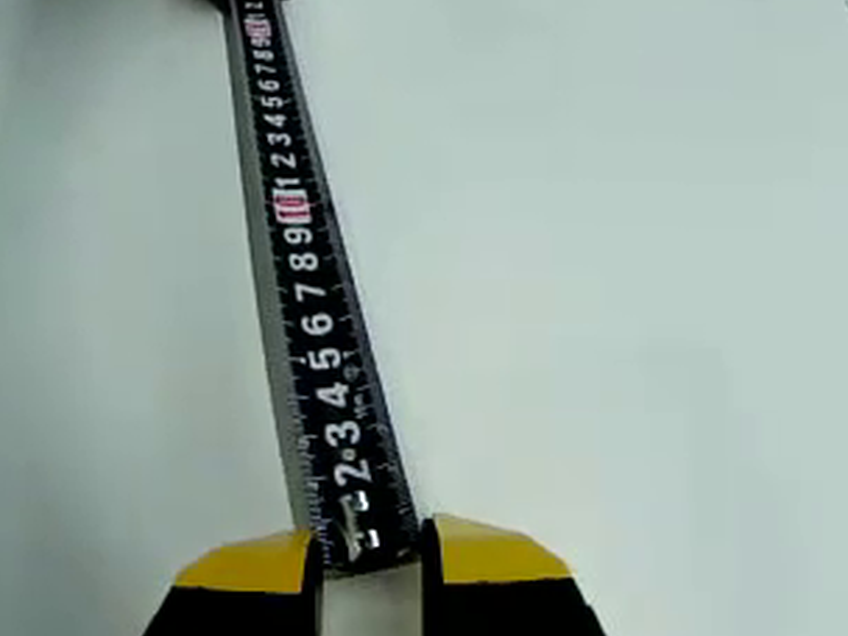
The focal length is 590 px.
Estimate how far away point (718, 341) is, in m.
0.15
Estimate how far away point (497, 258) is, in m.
0.17
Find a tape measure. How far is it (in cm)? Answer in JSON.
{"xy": [347, 478], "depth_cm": 12.4}
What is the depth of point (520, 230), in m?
0.18
